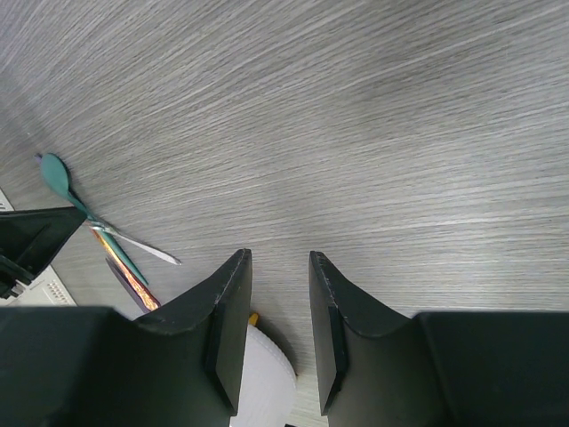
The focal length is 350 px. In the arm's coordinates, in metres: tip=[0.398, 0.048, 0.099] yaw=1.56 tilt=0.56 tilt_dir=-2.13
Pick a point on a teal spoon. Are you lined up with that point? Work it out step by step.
Teal spoon: at (54, 169)
Spot straight below the gripper: (345, 175)
Offset right in the picture ≈ -0.297 m
Offset up in the picture ≈ -0.061 m
Picture right, in the arm's axes = (cos(yaw), sin(yaw)) = (cos(1.56), sin(1.56)) = (0.011, 1.000)
Picture up, in the arm's axes = (-sin(yaw), cos(yaw)) = (-1.000, 0.011)
Move = offset right × picture right + offset up × picture up = -0.297 × (0.011, 1.000) + (-0.061) × (-1.000, 0.011) = (0.058, -0.298) m
Target = tip + move = (0.398, 0.048) + (0.058, -0.298) = (0.456, -0.250) m
Distance to move = √(0.058² + (-0.298)²) = 0.304 m
Lined up (within 0.02 m)? 0.304 ≥ 0.02, so no
